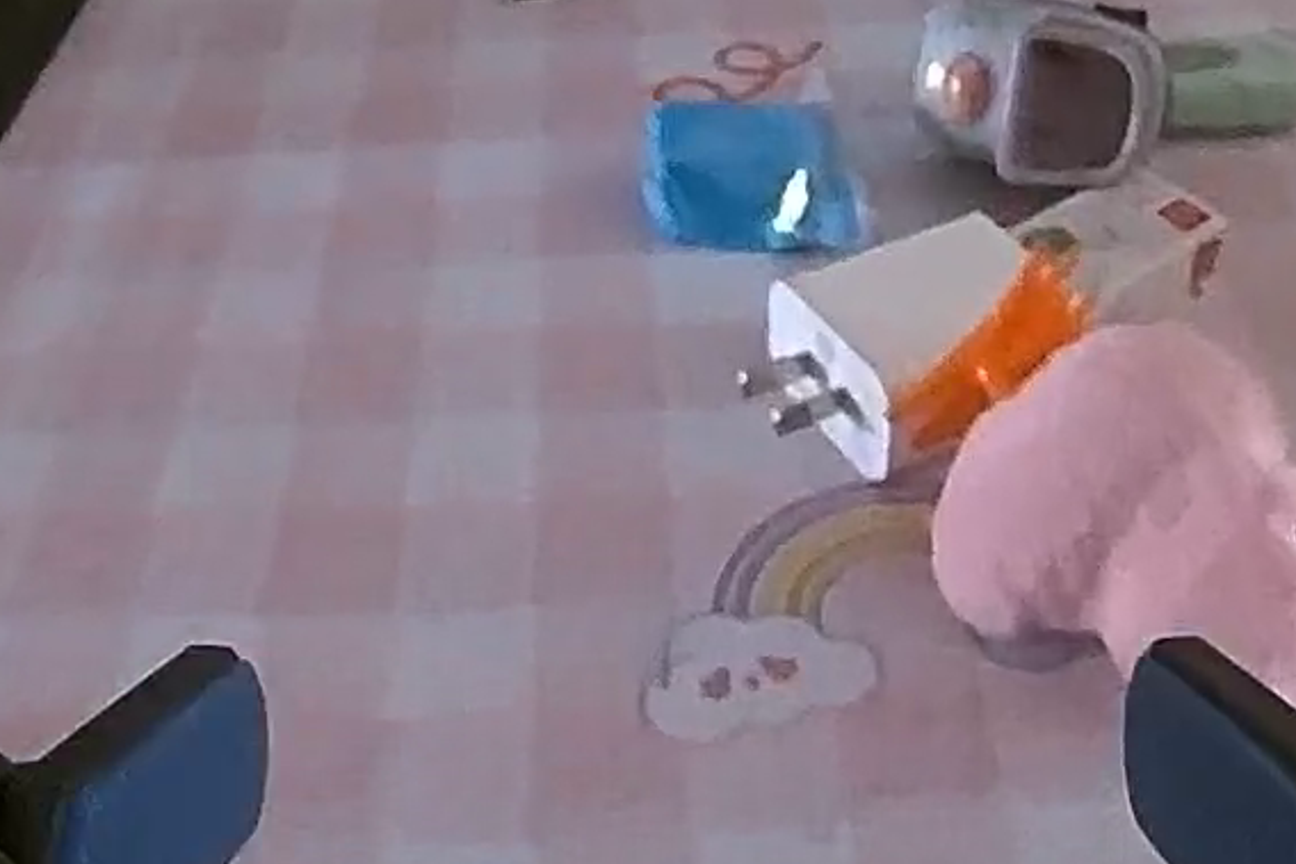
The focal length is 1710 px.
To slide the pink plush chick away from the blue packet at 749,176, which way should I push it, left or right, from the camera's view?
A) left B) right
B
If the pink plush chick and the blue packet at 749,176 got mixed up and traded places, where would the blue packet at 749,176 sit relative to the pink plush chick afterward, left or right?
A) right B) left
A
